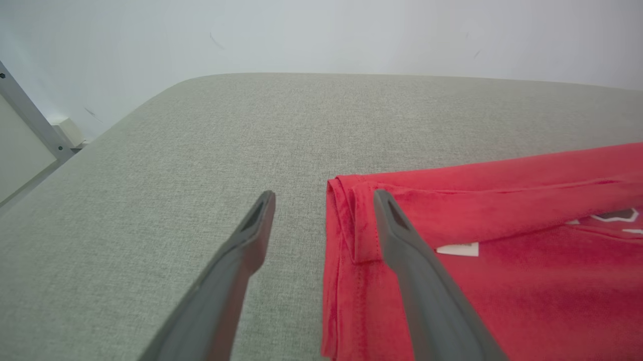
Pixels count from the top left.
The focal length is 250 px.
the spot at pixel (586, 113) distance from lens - 26.5 cm.
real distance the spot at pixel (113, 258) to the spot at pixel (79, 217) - 6.5 cm.
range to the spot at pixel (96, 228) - 17.7 cm.
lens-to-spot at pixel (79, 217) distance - 18.6 cm.
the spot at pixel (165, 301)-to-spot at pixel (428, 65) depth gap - 39.7 cm.
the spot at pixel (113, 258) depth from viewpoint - 16.0 cm.
